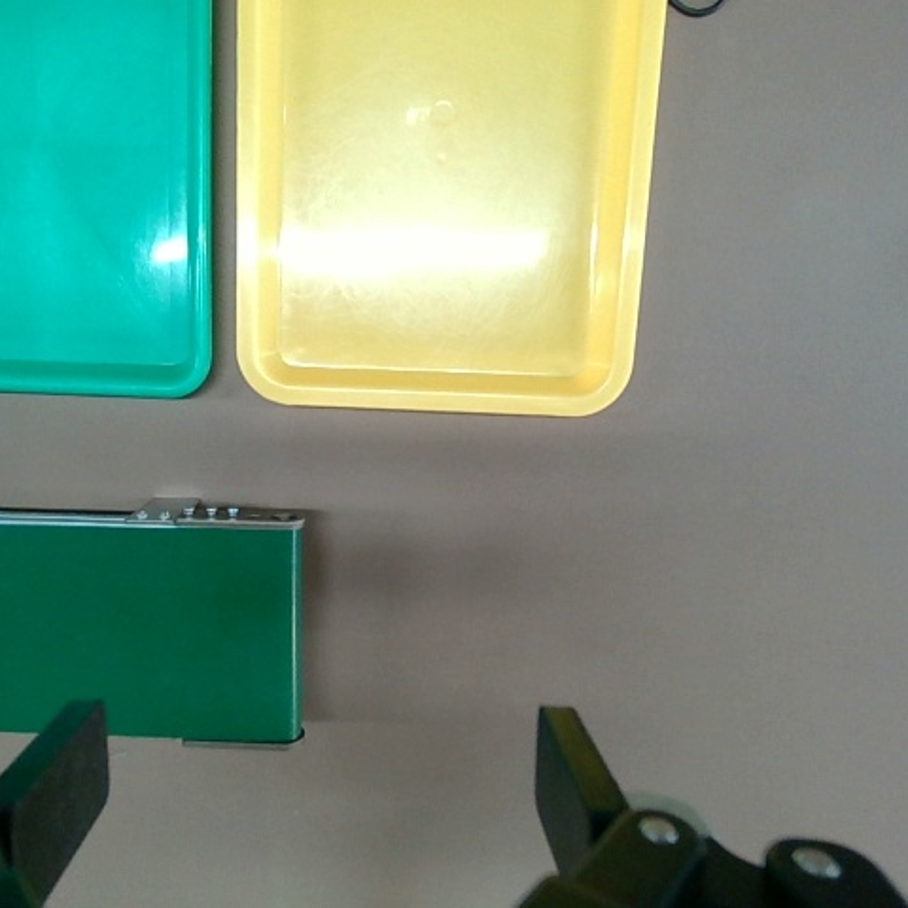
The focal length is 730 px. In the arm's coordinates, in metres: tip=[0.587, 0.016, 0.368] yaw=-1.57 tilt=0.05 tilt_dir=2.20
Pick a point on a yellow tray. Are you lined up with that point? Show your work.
Yellow tray: pixel (445, 152)
Going straight down, the gripper lands at: (377, 466)
Offset right in the picture ≈ 0.048 m
Offset up in the picture ≈ 0.215 m
Picture right, in the arm's axes = (cos(yaw), sin(yaw)) = (cos(-1.57), sin(-1.57)) = (0.001, -1.000)
Picture up, in the arm's axes = (-sin(yaw), cos(yaw)) = (1.000, 0.001)
Move = offset right × picture right + offset up × picture up = 0.048 × (0.001, -1.000) + 0.215 × (1.000, 0.001) = (0.215, -0.048) m
New position = tip + move = (0.587, 0.016) + (0.215, -0.048) = (0.802, -0.032) m
Distance to move = √(0.215² + (-0.048)²) = 0.220 m
Lined up (within 0.02 m)? 0.220 ≥ 0.02, so no
